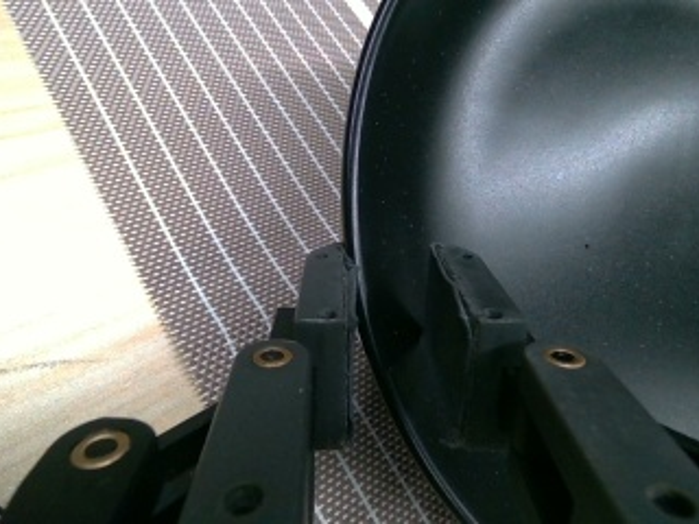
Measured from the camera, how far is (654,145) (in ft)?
0.510

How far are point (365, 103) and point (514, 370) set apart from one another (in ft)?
0.230

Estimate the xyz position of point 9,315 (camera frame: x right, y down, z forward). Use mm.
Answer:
(-85, 13, 117)

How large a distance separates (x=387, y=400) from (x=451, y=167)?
7.3 centimetres

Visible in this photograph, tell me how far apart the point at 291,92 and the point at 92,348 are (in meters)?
0.128

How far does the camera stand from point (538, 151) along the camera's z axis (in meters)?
0.147

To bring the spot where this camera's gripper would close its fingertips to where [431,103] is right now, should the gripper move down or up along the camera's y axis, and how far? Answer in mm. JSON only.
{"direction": "up", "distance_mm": 50}

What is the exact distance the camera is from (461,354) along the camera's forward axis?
0.262ft

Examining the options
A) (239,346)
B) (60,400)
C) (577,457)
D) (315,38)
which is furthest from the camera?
(315,38)

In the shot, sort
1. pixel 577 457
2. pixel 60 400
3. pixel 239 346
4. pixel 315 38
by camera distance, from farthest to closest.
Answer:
1. pixel 315 38
2. pixel 239 346
3. pixel 60 400
4. pixel 577 457

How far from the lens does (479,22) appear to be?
0.440 feet

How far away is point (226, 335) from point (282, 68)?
0.406 feet

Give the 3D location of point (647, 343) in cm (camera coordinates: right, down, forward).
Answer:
(9.3, 2.5, 14.7)

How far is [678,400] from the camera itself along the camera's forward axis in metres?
0.137

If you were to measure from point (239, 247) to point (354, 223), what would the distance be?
0.183ft

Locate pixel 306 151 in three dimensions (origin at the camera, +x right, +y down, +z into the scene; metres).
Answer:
(-0.016, -0.043, 0.184)

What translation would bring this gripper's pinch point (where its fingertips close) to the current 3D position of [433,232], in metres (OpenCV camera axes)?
(0.014, -0.015, 0.022)

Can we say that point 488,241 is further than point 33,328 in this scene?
Yes

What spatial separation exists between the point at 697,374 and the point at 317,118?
16.0cm

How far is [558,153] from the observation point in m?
0.149

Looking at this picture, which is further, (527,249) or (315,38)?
(315,38)

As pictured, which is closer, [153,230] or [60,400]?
[60,400]

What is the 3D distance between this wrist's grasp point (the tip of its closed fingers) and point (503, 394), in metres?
0.041

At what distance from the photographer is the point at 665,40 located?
0.491 feet

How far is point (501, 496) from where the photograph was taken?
9.8 centimetres

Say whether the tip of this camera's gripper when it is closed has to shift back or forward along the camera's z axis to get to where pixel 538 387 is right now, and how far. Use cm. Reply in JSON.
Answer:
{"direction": "back", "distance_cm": 4.8}

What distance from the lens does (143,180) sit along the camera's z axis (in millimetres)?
150
